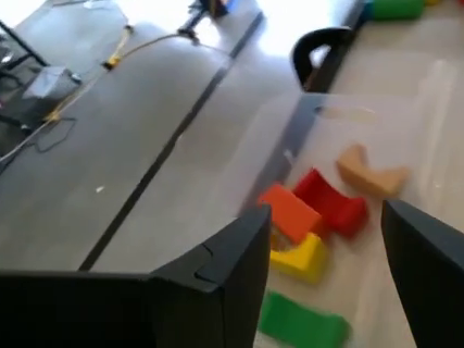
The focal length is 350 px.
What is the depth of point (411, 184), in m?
0.306
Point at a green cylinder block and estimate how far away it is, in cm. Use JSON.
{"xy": [396, 5], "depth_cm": 45.0}
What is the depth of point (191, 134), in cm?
191.3
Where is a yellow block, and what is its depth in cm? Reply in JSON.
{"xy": [302, 261], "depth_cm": 25.5}
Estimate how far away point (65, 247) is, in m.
1.713
